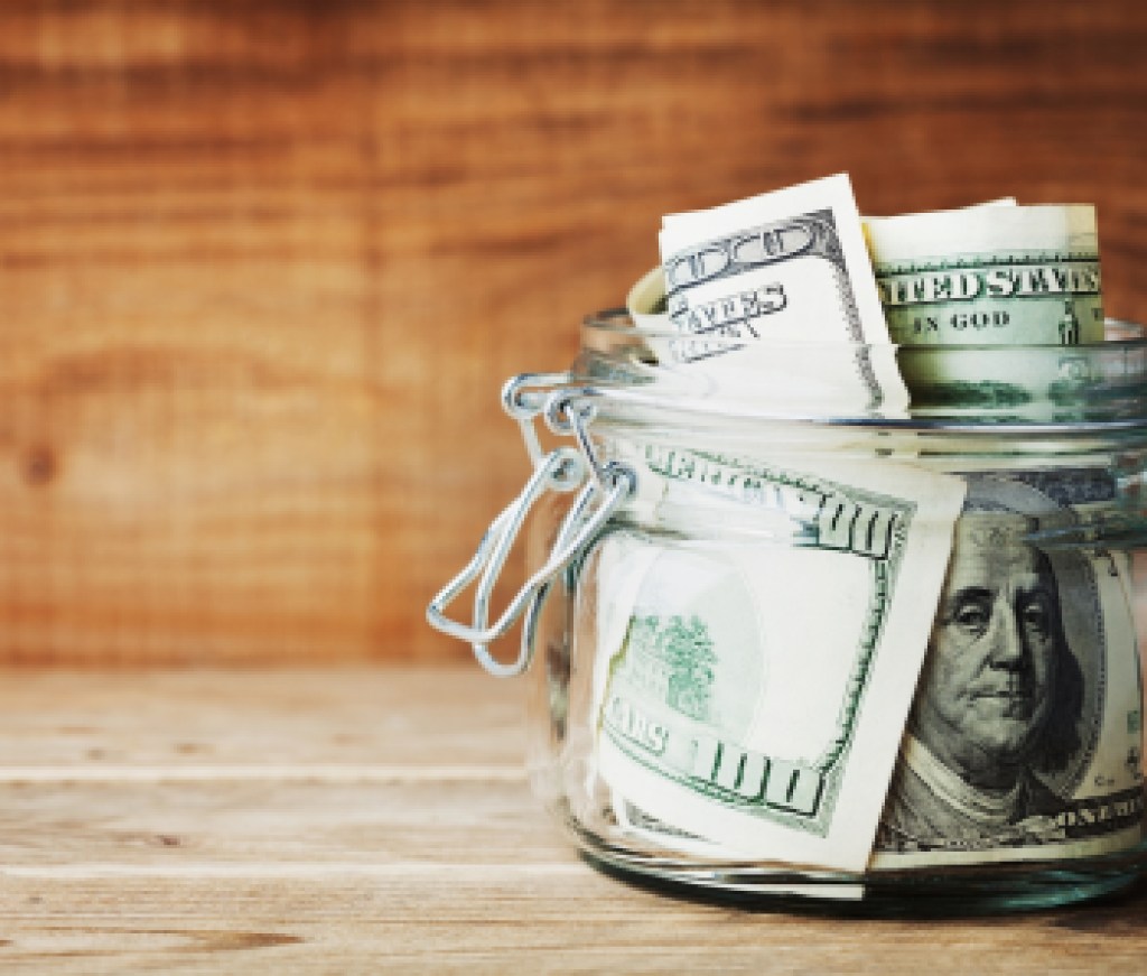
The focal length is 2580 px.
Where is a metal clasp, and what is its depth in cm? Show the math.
Position in the image: (514, 519)
Opposite edges: (479, 663), (567, 379)
Size in pixels = sqrt((567 - 479)**2 + (663 - 379)**2) = 297 px
Real size ~ 5.1 cm
Distance from the camera = focal length * real size / size in pixels = 2580 * 5.1 / 297 = 44.3 cm
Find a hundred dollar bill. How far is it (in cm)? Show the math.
Position in the image: (770, 651)
Opposite edges: (701, 834), (842, 466)
Size in pixels = sqrt((842 - 701)**2 + (834 - 466)**2) = 394 px
Real size ~ 6.3 cm
Distance from the camera = focal length * real size / size in pixels = 2580 * 6.3 / 394 = 41.3 cm
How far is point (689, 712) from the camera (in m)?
0.42
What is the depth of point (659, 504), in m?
0.43
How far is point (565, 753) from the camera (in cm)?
45.5
